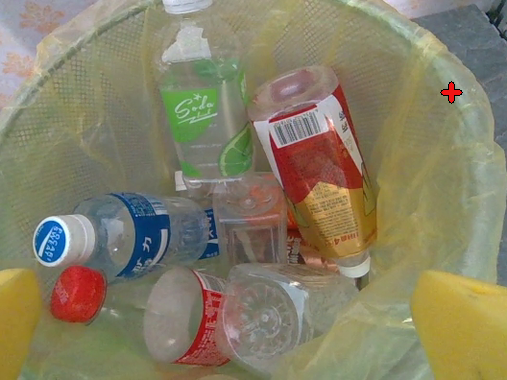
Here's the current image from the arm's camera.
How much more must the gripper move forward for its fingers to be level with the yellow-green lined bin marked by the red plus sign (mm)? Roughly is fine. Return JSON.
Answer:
{"value_mm": 99}
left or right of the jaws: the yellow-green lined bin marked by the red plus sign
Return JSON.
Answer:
{"value": "right"}
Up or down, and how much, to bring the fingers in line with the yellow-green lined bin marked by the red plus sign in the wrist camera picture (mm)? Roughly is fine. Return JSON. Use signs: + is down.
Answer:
{"down_mm": -19}
